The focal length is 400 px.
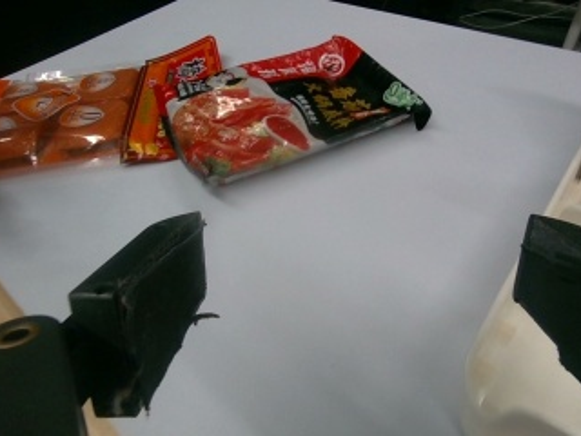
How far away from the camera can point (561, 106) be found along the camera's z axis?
327mm

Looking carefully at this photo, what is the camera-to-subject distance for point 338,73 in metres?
0.381

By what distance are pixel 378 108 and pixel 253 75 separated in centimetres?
12.2

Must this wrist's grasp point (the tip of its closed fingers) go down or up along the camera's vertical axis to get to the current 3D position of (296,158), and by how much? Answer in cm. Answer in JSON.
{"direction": "up", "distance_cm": 5.2}

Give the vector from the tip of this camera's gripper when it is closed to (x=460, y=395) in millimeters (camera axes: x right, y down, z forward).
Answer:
(67, 82, 79)

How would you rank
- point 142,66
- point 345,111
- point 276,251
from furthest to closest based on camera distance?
point 142,66
point 345,111
point 276,251

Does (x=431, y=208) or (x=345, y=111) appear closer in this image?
(x=431, y=208)

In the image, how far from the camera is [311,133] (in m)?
0.307

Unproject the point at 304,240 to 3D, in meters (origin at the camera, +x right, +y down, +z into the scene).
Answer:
(0.010, 0.015, 0.271)

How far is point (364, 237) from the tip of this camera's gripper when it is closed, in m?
0.157

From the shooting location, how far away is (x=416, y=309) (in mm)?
224

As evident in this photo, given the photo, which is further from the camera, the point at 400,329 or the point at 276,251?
the point at 276,251

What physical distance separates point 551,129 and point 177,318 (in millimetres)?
342

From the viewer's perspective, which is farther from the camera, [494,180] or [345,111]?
[345,111]

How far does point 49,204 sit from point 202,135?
137mm

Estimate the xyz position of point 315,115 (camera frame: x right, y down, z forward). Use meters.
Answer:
(0.021, -0.085, 0.326)

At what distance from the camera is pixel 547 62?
37.4 cm

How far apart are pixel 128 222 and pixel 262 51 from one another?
27.2 centimetres

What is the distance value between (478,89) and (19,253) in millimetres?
406

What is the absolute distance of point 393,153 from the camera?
31.7cm

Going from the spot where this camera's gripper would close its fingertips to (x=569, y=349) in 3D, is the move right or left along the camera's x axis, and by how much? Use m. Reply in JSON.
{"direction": "right", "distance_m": 0.037}

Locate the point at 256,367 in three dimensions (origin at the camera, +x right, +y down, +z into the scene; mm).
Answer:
(-18, 82, 217)

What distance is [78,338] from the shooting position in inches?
2.61

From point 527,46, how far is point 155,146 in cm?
39.2

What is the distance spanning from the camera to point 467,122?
1.081 feet

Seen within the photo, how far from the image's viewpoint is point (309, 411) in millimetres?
198

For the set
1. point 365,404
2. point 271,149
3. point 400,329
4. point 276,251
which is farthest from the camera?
point 271,149
